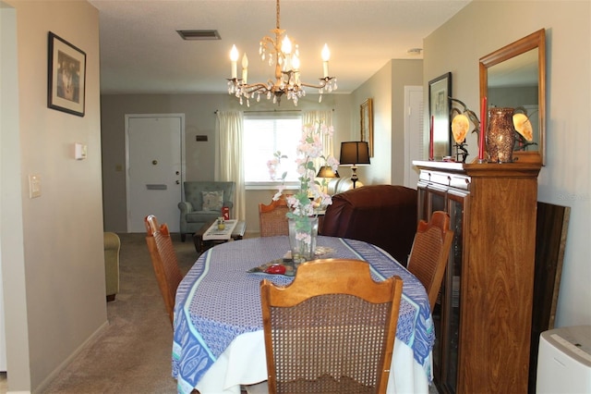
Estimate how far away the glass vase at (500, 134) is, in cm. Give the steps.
Endpoints: (502, 107), (499, 162)
True size ≈ 24.9 cm
Apparent size = sqrt((502 - 499)^2 + (162 - 107)^2) = 55 px
Focal length ≈ 500 px
Distance = focal length * true size / apparent size = 500 * 24.9 / 55 = 226.4 cm
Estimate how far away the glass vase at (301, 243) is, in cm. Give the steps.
Endpoints: (296, 215), (296, 265)
True size ≈ 23.2 cm
Apparent size = 265 - 215 = 50 px
Distance = focal length * true size / apparent size = 500 * 23.2 / 50 = 232.0 cm
